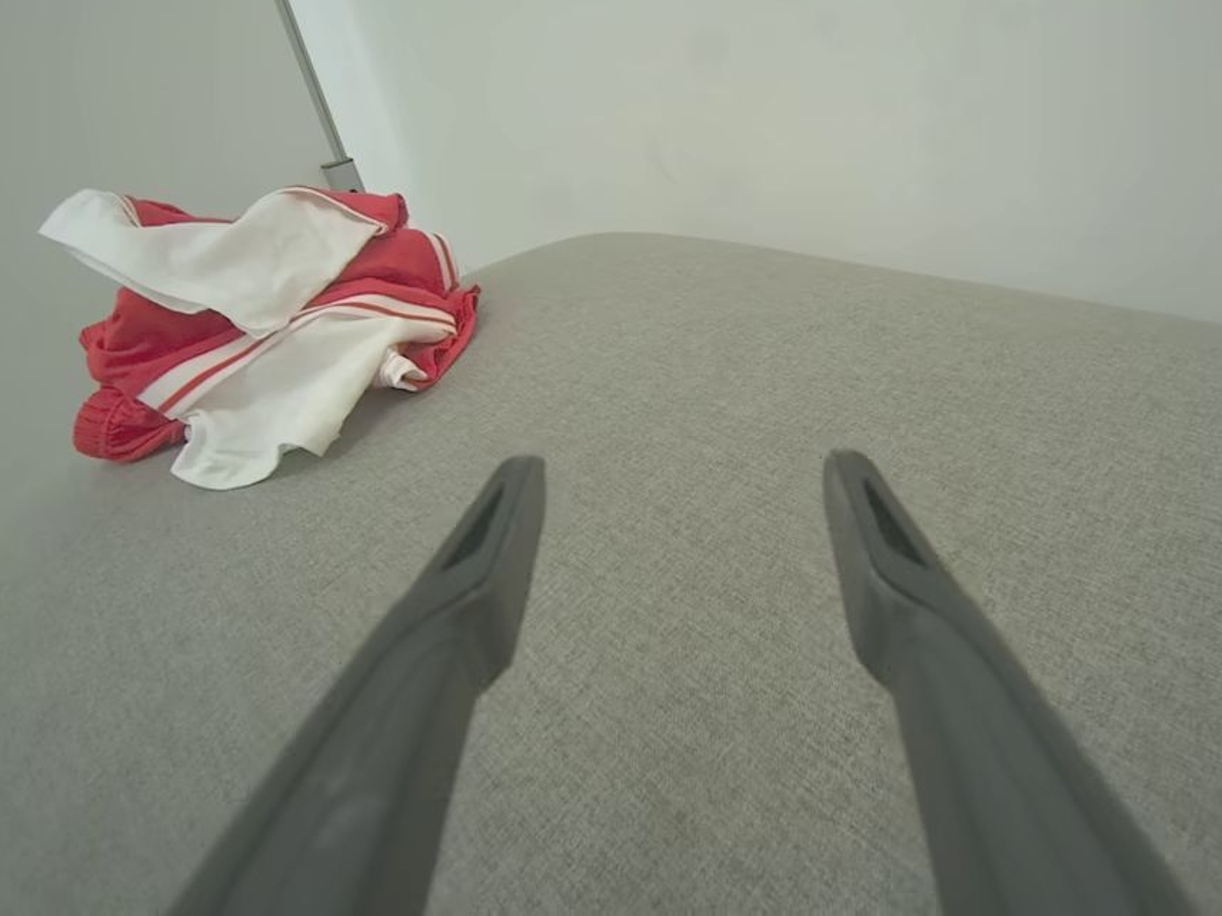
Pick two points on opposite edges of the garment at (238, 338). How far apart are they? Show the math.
Actual size ≈ 18.5 cm
Edge pixels: (80, 341), (469, 335)
Size in pixels = sqrt((469 - 80)^2 + (341 - 335)^2) = 389 px
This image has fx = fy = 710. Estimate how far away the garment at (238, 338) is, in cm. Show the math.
Depth = focal length * actual size / size in pixels = 710 * 18.5 / 389 = 33.8 cm
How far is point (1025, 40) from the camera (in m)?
0.457
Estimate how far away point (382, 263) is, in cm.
39.9
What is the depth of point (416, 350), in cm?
36.3
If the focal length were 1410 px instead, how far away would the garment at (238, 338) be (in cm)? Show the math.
Depth = focal length * actual size / size in pixels = 1410 * 18.5 / 389 = 67.1 cm
